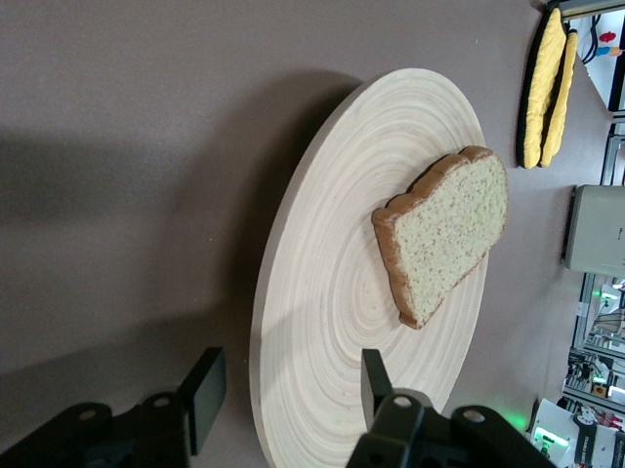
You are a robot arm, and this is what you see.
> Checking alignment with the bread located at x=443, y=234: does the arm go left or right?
Right
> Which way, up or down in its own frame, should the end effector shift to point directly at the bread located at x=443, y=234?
Up
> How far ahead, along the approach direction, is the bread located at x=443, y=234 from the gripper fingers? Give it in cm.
Around 15.2 cm
